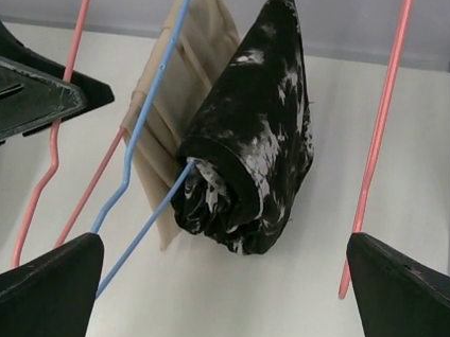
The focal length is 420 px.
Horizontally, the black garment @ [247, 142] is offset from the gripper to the right.
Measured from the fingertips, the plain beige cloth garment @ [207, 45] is 0.37 meters away.
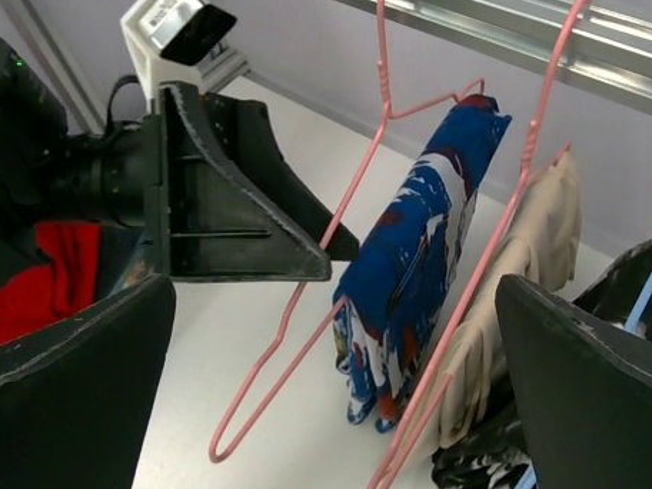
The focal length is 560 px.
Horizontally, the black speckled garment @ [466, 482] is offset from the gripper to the right.
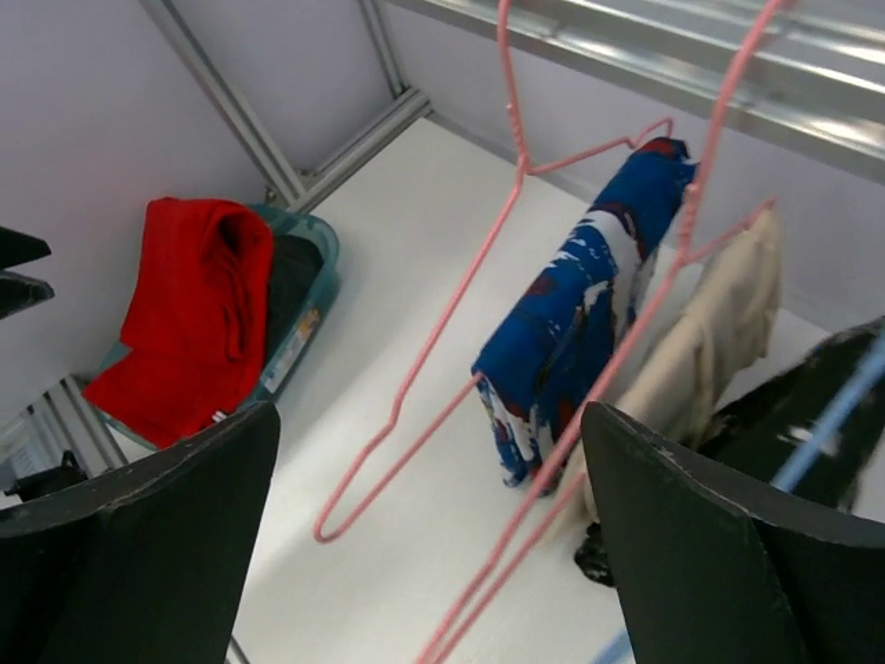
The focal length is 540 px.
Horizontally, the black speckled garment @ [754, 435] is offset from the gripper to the right.
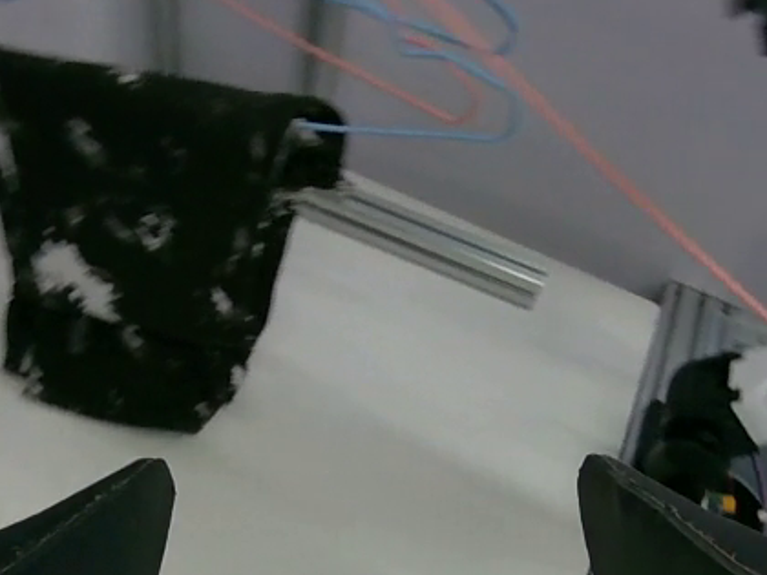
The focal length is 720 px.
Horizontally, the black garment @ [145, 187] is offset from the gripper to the left.
